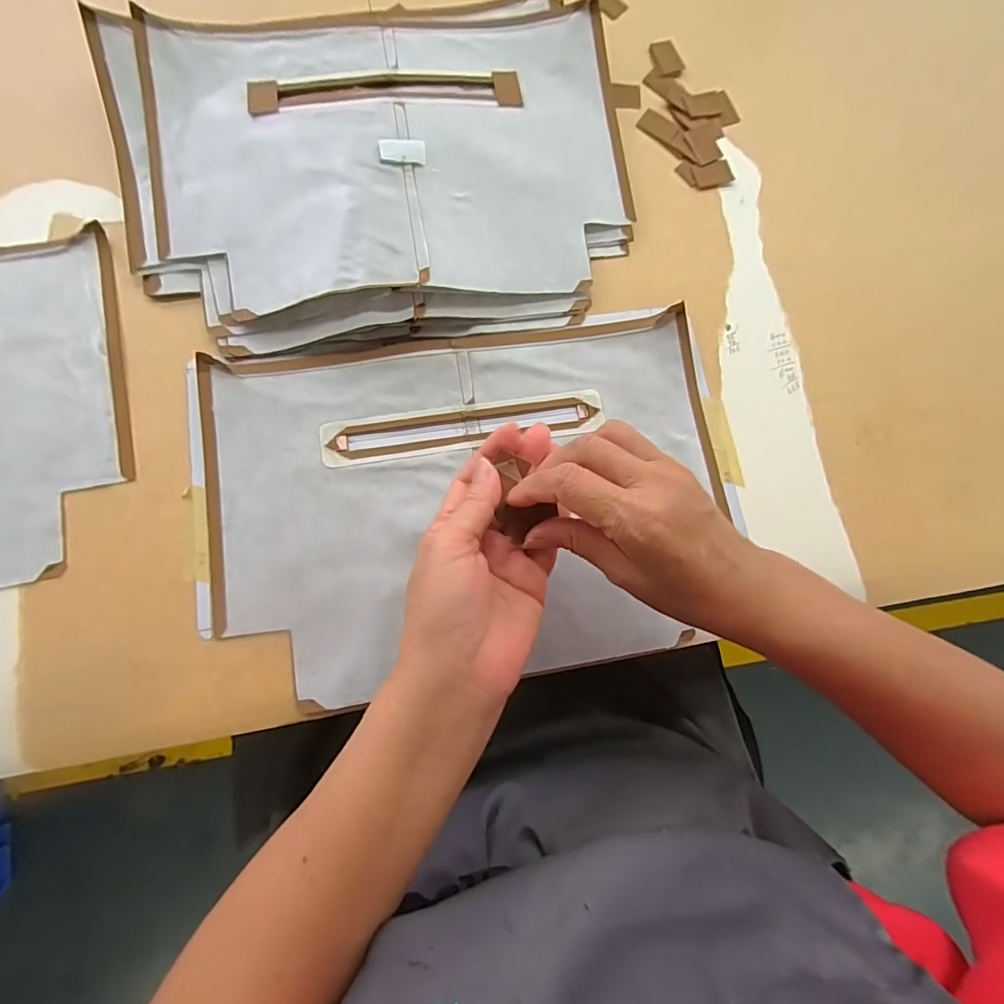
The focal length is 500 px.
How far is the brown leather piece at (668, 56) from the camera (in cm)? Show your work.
Endpoints: (666, 40), (666, 77)
True span ~ 3.2 cm
Span in pixels = 77 - 40 = 37 px
Depth = focal length * true span / span in pixels = 500 * 3.2 / 37 = 43.2 cm
